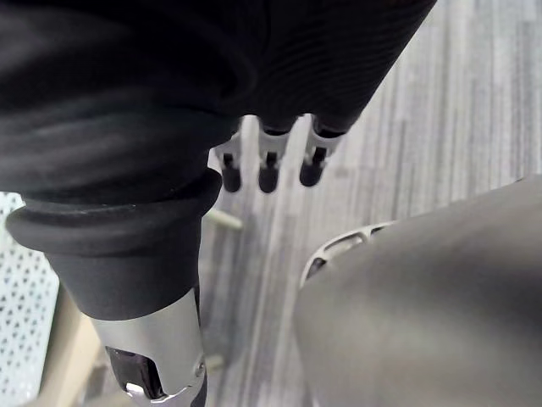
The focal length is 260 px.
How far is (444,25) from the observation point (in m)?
0.617

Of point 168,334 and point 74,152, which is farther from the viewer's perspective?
point 168,334

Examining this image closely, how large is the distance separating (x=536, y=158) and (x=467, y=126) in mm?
138

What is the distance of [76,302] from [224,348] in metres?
0.656

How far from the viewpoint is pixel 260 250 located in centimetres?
66.8

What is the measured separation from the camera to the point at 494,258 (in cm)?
9.8

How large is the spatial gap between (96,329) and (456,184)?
2.131 feet

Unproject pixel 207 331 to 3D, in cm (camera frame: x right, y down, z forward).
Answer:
(-15.0, 31.0, 67.8)

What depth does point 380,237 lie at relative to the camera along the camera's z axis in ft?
0.639

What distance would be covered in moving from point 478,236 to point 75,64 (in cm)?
14.9

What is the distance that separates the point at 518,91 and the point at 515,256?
683 millimetres

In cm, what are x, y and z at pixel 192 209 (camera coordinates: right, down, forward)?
(-1.8, -0.1, 6.6)

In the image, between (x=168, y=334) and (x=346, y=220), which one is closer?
(x=168, y=334)

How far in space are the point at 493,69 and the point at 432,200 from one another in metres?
0.330

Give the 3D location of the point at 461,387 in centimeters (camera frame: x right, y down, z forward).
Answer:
(6.5, 5.7, 8.3)

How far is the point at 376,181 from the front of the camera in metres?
0.593

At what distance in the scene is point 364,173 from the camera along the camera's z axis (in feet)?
1.990

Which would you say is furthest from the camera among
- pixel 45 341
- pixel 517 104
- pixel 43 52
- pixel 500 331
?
pixel 517 104

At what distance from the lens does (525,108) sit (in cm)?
51.9

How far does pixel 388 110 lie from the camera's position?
2.026 ft

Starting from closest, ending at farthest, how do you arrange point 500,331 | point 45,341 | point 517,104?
point 500,331 < point 45,341 < point 517,104

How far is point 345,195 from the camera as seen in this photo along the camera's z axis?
2.008ft

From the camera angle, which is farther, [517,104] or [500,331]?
[517,104]
